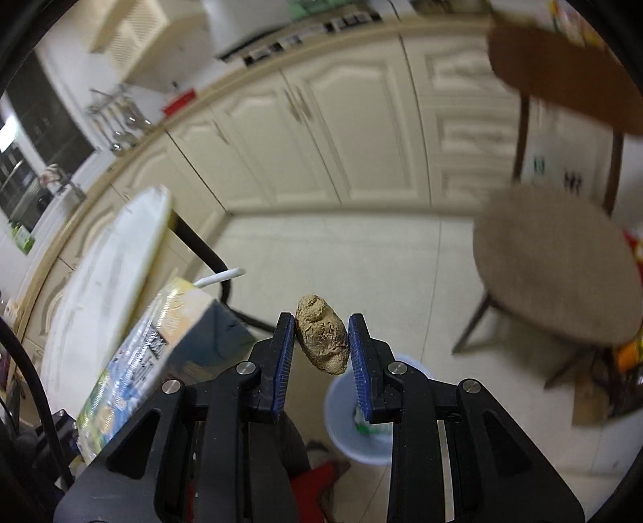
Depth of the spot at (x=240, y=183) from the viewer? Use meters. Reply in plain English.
The depth of the spot at (x=240, y=183) is 1.262 m.
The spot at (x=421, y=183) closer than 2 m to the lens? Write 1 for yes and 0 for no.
1
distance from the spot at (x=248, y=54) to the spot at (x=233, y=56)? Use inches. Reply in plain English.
The distance of the spot at (x=248, y=54) from the spot at (x=233, y=56) is about 2.5 in.
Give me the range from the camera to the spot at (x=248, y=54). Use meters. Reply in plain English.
The distance from the camera to the spot at (x=248, y=54) is 0.762 m.
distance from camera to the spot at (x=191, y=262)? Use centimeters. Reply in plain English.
Looking through the camera, the spot at (x=191, y=262) is about 132.2 cm away.
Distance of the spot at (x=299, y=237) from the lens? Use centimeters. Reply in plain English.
From the viewpoint of this photo, the spot at (x=299, y=237) is 124.1 cm away.
